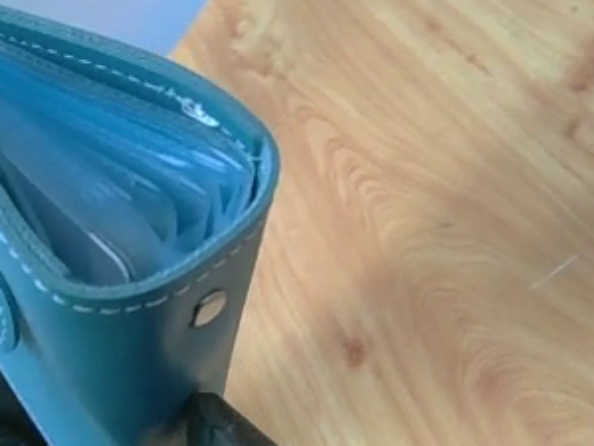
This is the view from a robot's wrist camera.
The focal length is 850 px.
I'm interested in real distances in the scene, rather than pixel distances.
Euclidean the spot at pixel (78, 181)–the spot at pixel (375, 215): 0.358 m
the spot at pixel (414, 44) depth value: 0.503 m
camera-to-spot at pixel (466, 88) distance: 0.465 m
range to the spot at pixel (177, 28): 0.717 m
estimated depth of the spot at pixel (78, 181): 0.124 m
